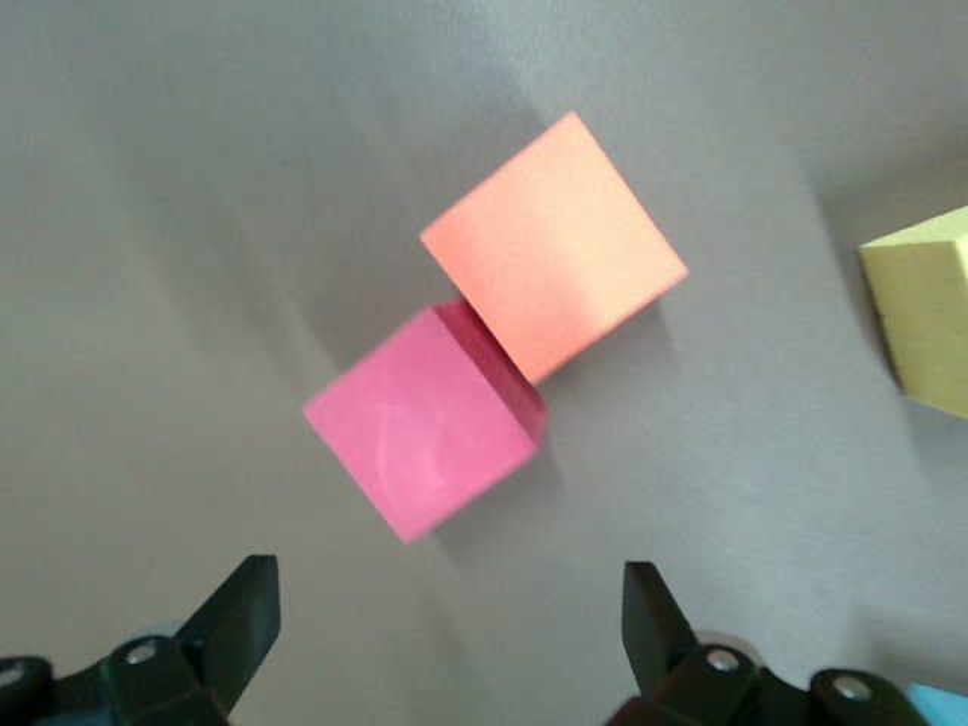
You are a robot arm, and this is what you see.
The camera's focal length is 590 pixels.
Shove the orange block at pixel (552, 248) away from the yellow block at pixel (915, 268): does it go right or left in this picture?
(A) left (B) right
A
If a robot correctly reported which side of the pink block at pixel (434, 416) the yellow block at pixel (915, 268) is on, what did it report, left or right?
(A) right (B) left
A
